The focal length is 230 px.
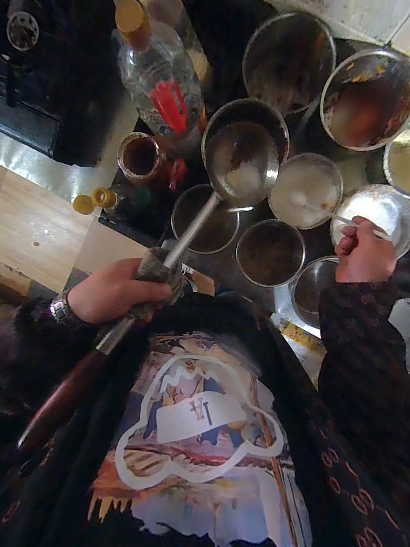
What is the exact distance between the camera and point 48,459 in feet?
0.64

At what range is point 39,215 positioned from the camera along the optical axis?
4.601ft

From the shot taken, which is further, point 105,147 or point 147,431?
point 105,147

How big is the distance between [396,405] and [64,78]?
81.1cm

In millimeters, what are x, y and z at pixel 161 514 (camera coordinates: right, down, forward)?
(-30, 166, 160)

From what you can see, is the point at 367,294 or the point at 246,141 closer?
the point at 367,294

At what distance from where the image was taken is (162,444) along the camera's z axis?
0.20 meters

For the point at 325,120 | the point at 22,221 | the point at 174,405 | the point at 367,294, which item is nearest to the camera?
the point at 174,405

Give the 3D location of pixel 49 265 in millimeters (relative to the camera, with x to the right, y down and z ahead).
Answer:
(-974, -47, 1458)

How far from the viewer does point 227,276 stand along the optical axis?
0.58 m

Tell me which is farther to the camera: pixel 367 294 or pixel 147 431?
pixel 367 294

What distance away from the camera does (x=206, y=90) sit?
1.615 ft

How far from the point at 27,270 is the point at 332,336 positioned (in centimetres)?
174.2

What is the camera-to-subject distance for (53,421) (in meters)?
0.23

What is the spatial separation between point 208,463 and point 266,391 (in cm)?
10.0

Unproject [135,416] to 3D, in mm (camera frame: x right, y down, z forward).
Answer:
(-66, 136, 222)

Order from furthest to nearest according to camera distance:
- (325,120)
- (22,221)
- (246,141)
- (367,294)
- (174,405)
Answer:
(22,221) → (325,120) → (246,141) → (367,294) → (174,405)

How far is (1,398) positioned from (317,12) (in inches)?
27.94

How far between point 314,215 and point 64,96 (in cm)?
58.9

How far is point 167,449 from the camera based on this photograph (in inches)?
7.87

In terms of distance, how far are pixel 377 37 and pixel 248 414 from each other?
0.59 m

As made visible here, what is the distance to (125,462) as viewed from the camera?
0.18 metres

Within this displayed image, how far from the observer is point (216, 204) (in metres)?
0.38
